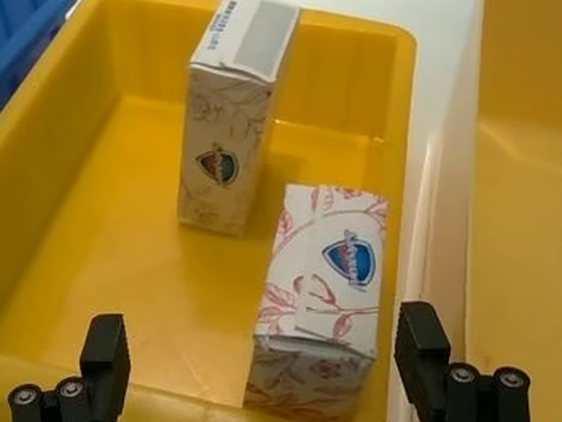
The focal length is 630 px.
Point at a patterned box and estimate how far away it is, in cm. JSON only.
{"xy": [322, 298], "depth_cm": 16.9}
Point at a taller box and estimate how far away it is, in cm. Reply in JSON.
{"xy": [236, 107], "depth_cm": 24.6}
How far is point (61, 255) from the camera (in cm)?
30.4
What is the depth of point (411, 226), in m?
0.321
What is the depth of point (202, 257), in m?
0.303
